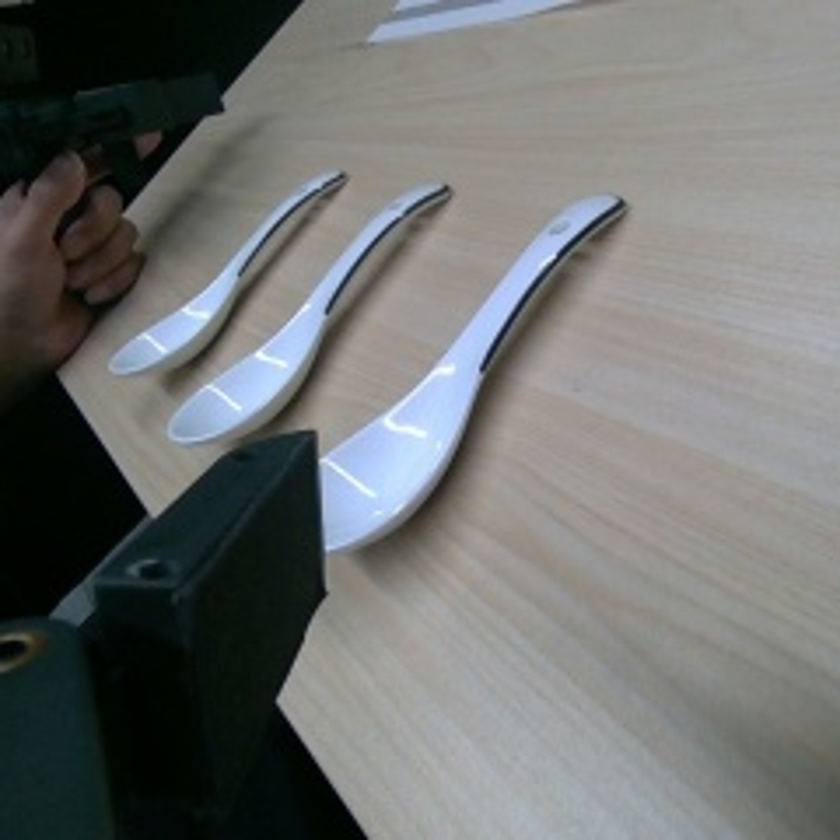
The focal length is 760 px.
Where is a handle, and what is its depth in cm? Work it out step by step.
Pixel: (596, 211)
Edges: (463, 358), (603, 197)
Apparent size = sqrt((603 - 463)**2 + (358 - 197)**2) = 213 px
Physical size ~ 6.3 cm
Distance = focal length * physical size / apparent size = 760 * 6.3 / 213 = 22.5 cm
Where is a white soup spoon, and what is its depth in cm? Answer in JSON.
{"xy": [383, 467], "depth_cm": 19.8}
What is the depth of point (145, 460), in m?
0.316
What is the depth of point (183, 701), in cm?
6.5
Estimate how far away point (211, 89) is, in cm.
45.8
